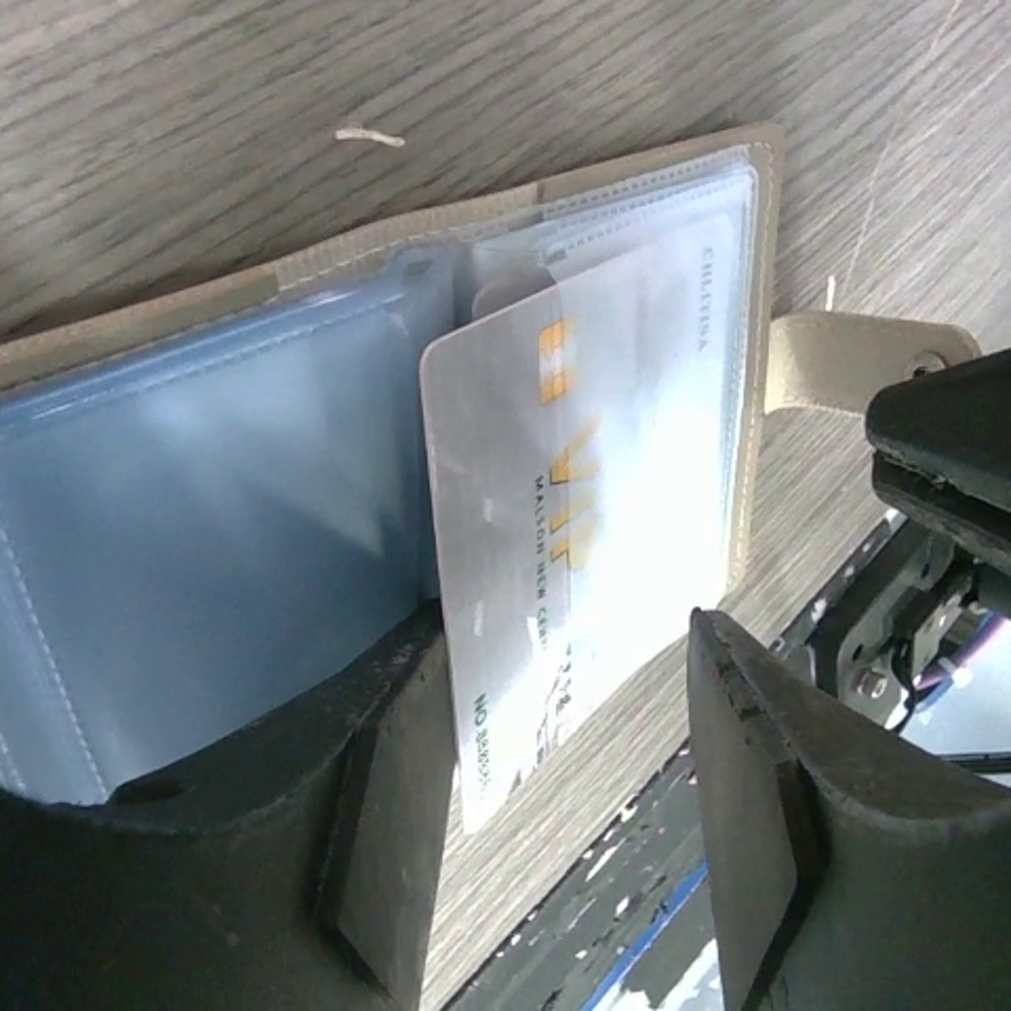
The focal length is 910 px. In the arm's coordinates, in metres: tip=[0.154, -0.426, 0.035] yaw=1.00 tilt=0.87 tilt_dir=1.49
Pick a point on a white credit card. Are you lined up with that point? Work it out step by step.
White credit card: at (582, 390)
Where the gripper would land if lowered vertically: (532, 598)
Offset right in the picture ≈ 0.013 m
Offset up in the picture ≈ 0.033 m
Picture right, in the arm's axes = (cos(yaw), sin(yaw)) = (cos(1.00), sin(1.00)) = (0.540, 0.841)
Picture up, in the arm's axes = (-sin(yaw), cos(yaw)) = (-0.841, 0.540)
Move = offset right × picture right + offset up × picture up = 0.013 × (0.540, 0.841) + 0.033 × (-0.841, 0.540) = (-0.021, 0.029) m
Goal = tip + move = (0.154, -0.426) + (-0.021, 0.029) = (0.133, -0.397) m
Length of the move = √((-0.021)² + 0.029²) = 0.036 m
Lined up (within 0.02 m)? 0.036 ≥ 0.02, so no
